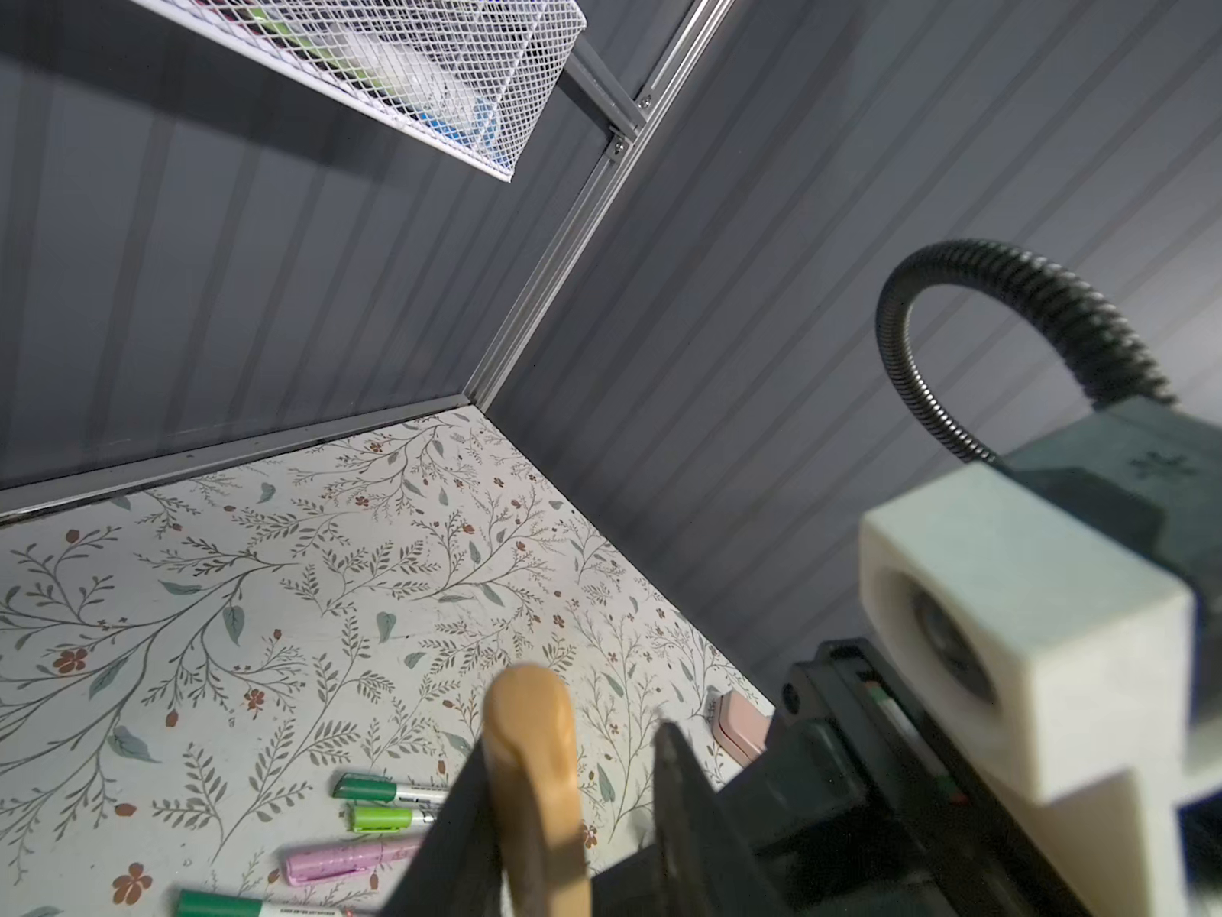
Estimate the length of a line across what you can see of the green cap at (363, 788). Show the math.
Physical span ≈ 4.1 cm
Edges: (336, 784), (395, 794)
Span in pixels = √((395 − 336)² + (794 − 784)²) = 60 px
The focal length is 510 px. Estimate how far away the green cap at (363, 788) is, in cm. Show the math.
Depth = focal length × physical span ÷ span in pixels = 510 × 4.1 ÷ 60 = 34.9 cm
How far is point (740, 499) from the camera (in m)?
0.769
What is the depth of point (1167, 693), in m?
0.056
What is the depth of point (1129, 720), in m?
0.058
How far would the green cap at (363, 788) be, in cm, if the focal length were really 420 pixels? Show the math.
Depth = focal length × physical span ÷ span in pixels = 420 × 4.1 ÷ 60 = 28.7 cm
